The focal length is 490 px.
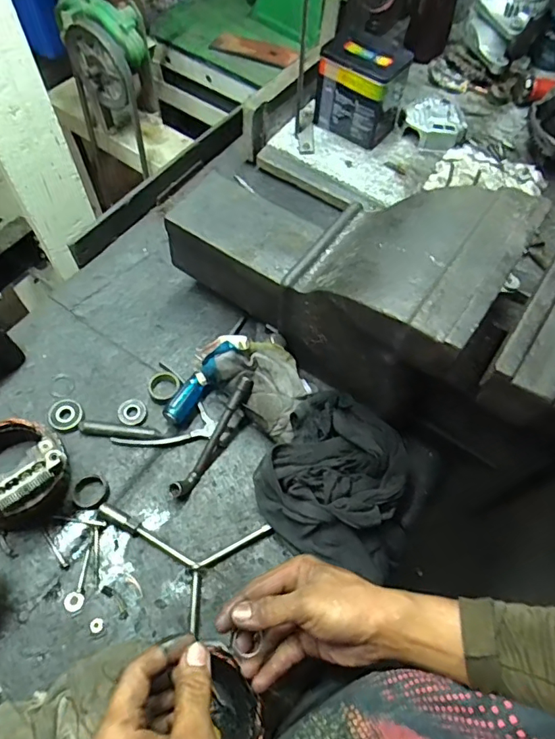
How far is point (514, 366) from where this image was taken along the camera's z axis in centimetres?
36.9

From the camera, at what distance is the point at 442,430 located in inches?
22.61

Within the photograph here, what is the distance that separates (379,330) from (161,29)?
1.15m

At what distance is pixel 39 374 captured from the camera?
0.65 metres

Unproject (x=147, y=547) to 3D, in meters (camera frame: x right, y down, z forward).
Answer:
(-0.151, 0.206, 0.560)

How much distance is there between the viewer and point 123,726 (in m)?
0.29

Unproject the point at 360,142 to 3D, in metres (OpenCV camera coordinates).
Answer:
(0.144, -0.395, 0.855)

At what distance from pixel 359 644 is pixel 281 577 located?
3.21 inches

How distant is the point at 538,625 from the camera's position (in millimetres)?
364

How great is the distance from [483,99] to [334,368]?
70.3cm

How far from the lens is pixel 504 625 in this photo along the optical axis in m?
0.37

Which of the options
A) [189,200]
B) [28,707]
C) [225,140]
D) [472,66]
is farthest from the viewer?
[472,66]

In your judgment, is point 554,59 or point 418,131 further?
point 554,59

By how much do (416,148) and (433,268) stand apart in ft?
1.77

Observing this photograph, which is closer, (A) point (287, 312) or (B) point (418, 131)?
(A) point (287, 312)

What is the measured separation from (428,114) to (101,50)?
0.56m

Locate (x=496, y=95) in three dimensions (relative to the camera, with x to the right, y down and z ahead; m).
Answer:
(0.414, -0.520, 0.935)

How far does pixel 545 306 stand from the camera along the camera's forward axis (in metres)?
0.39

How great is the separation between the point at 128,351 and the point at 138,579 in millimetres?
302

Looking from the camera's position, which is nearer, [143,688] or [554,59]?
[143,688]

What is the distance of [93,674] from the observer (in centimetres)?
45.5

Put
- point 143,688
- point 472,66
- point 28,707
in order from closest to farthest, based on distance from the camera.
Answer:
point 143,688
point 28,707
point 472,66

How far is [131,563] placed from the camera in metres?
0.55
